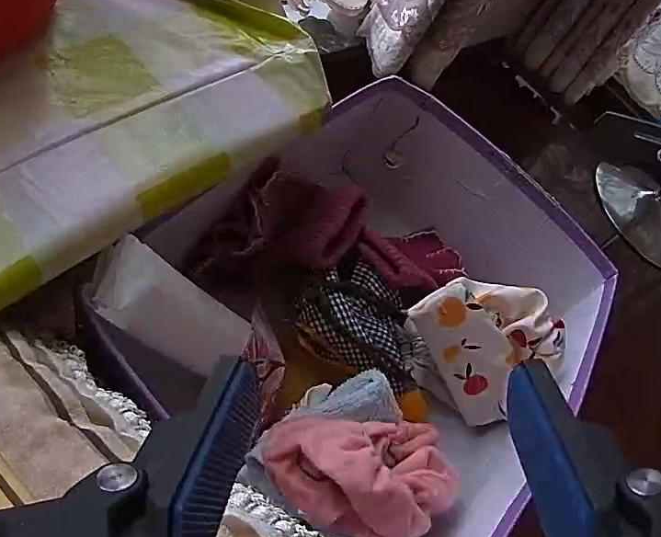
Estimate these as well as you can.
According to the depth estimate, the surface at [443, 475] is 11.3 in from the camera.
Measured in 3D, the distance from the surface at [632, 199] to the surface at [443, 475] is 63.9 in.
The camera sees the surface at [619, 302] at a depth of 52.1 in.
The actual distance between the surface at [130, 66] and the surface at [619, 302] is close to 53.4 in.
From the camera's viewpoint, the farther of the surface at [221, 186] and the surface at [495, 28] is the surface at [495, 28].
